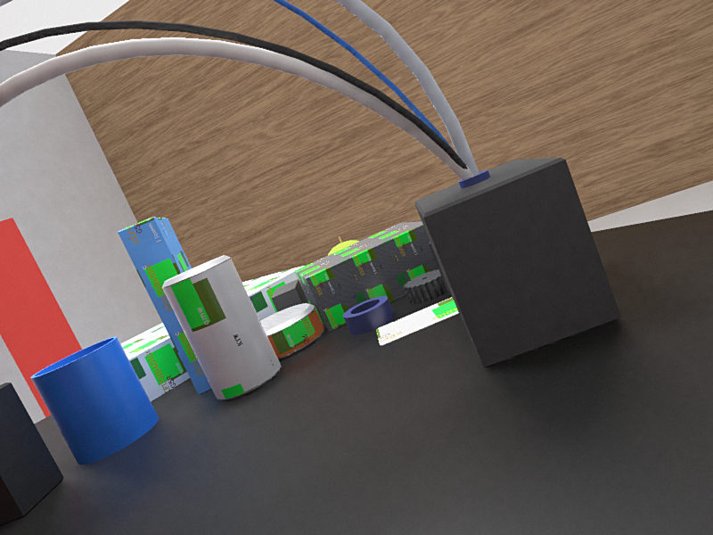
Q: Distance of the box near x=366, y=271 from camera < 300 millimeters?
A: no
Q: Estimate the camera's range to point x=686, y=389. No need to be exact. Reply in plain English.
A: It's 227 millimeters away.
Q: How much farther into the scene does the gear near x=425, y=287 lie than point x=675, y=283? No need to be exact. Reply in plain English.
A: Just about 189 millimeters.
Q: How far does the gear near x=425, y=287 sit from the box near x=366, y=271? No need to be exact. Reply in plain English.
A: The distance is about 78 millimeters.
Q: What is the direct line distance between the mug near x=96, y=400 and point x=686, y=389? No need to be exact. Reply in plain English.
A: It's about 448 millimeters.
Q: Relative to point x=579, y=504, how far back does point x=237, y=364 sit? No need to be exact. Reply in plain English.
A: My estimate is 275 millimeters.
